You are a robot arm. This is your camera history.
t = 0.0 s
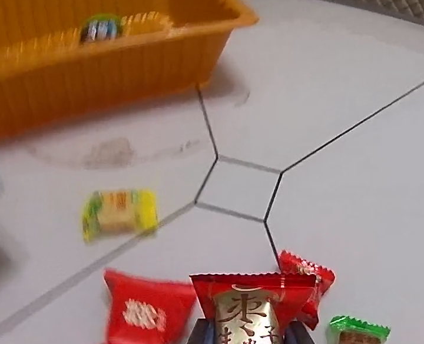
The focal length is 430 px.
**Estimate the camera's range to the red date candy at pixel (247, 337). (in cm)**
12.4

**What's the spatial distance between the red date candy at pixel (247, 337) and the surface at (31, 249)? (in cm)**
15.1

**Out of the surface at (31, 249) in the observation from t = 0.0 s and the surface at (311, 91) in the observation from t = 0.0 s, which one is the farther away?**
surface at (311, 91) in the observation from t = 0.0 s

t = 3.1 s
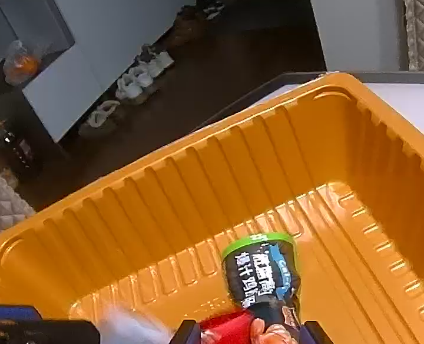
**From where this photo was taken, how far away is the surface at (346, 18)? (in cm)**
119.9

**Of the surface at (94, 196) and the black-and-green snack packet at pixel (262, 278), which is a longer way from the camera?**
surface at (94, 196)

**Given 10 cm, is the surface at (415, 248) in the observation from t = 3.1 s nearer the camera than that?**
No

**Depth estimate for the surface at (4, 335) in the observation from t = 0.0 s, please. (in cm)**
18.7

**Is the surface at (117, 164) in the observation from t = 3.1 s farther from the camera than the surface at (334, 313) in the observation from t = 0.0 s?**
Yes

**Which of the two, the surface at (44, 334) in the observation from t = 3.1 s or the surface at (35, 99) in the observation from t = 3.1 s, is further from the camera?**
surface at (35, 99) in the observation from t = 3.1 s

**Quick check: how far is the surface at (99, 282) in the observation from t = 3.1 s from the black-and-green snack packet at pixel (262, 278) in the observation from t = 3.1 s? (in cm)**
12.7

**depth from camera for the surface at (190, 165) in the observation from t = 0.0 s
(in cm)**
27.4

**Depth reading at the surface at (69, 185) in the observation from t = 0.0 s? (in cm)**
26.2

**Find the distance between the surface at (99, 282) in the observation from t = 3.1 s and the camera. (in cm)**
29.5

